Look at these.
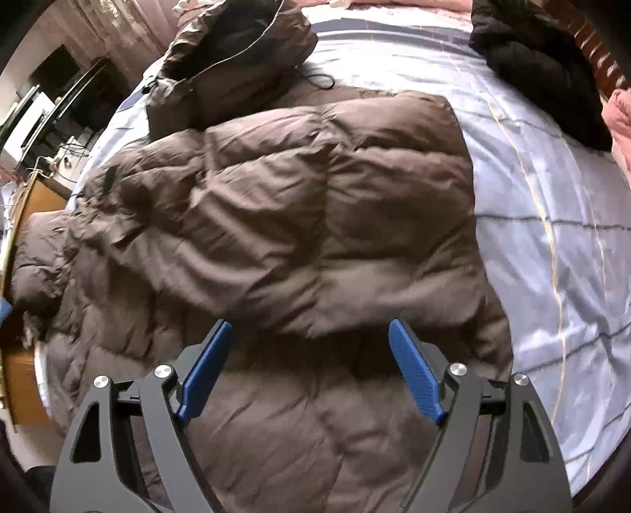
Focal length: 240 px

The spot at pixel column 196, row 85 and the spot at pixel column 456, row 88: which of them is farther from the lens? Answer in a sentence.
Comparing the spot at pixel column 456, row 88 and the spot at pixel column 196, row 85, the more distant object is the spot at pixel column 456, row 88.
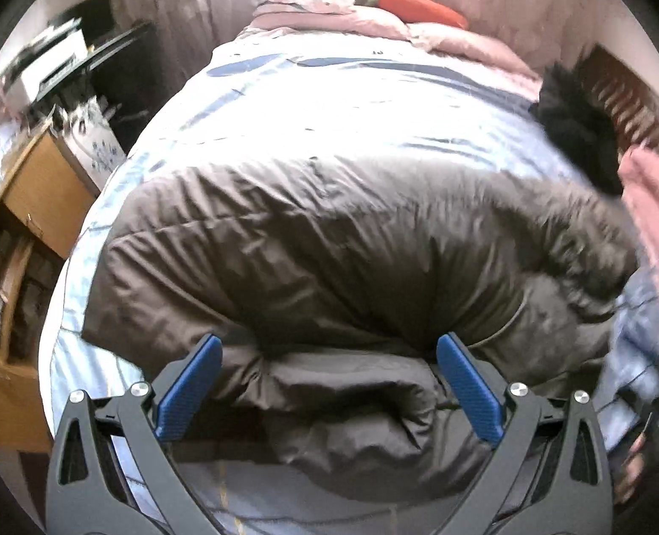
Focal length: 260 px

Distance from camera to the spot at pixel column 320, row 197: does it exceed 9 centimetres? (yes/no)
Yes.
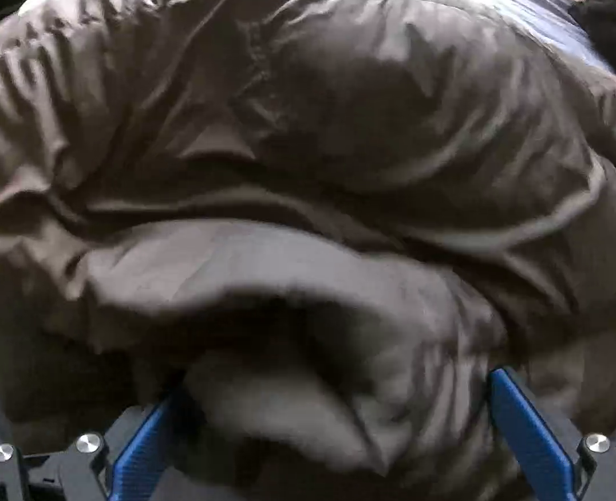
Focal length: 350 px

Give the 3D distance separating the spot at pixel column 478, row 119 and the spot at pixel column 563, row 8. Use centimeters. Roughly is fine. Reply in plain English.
Straight-line distance, the spot at pixel column 478, row 119 to the spot at pixel column 563, row 8: 78 centimetres.
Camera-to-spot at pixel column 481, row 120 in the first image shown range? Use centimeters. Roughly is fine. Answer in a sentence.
The camera depth at the spot at pixel column 481, row 120 in the first image shown is 22 centimetres.
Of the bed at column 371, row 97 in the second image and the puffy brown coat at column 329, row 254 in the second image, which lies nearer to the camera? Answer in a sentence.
Comparing the bed at column 371, row 97 in the second image with the puffy brown coat at column 329, row 254 in the second image, the nearer to the camera is the puffy brown coat.
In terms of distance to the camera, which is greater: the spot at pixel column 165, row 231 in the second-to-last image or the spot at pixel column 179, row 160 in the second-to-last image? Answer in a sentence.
Of the spot at pixel column 165, row 231 in the second-to-last image and the spot at pixel column 179, row 160 in the second-to-last image, the one sitting further away is the spot at pixel column 179, row 160 in the second-to-last image.
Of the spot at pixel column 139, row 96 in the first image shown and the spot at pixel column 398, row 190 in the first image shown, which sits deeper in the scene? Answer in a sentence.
When the spot at pixel column 139, row 96 in the first image shown and the spot at pixel column 398, row 190 in the first image shown are compared by camera distance, the farther is the spot at pixel column 139, row 96 in the first image shown.
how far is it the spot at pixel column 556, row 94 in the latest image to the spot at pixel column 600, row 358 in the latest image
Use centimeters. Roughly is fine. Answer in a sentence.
Going straight from the spot at pixel column 556, row 94 in the latest image to the spot at pixel column 600, row 358 in the latest image covers 11 centimetres.
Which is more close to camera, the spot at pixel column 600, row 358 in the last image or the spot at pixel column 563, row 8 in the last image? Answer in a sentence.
Checking the spot at pixel column 600, row 358 in the last image against the spot at pixel column 563, row 8 in the last image, the one with less depth is the spot at pixel column 600, row 358 in the last image.
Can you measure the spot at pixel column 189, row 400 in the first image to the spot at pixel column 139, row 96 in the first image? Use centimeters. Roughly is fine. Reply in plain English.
Straight-line distance, the spot at pixel column 189, row 400 in the first image to the spot at pixel column 139, row 96 in the first image: 66 centimetres.
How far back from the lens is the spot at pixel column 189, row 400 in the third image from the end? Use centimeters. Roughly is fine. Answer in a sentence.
The camera sees the spot at pixel column 189, row 400 in the third image from the end at a depth of 6 centimetres.
